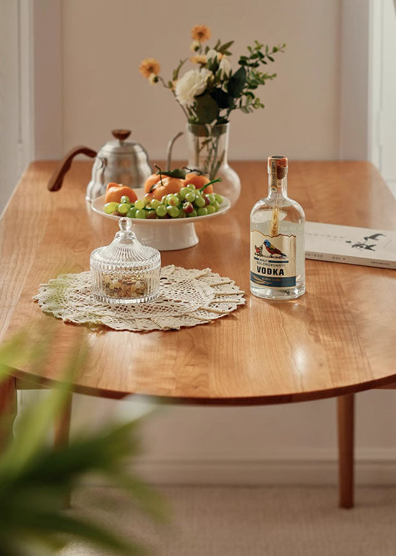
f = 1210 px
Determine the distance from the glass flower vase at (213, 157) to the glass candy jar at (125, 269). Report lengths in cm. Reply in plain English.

The real-world distance between the glass flower vase at (213, 157) and the glass candy jar at (125, 269) is approximately 61 centimeters.

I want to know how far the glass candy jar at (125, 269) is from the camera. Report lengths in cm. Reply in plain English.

By my estimate, the glass candy jar at (125, 269) is 189 centimeters from the camera.

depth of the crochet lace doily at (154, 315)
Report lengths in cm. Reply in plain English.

The camera depth at the crochet lace doily at (154, 315) is 186 centimeters.

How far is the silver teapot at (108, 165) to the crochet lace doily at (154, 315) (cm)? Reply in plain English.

Measured in 3D, the distance from the silver teapot at (108, 165) to the crochet lace doily at (154, 315) is 67 centimeters.

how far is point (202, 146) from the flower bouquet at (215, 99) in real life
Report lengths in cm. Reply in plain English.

The estimated distance from point (202, 146) to the flower bouquet at (215, 99) is 10 centimeters.

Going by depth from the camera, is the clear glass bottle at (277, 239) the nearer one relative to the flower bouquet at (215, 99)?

yes

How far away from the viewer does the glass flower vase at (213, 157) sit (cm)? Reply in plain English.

The depth of the glass flower vase at (213, 157) is 243 centimeters.

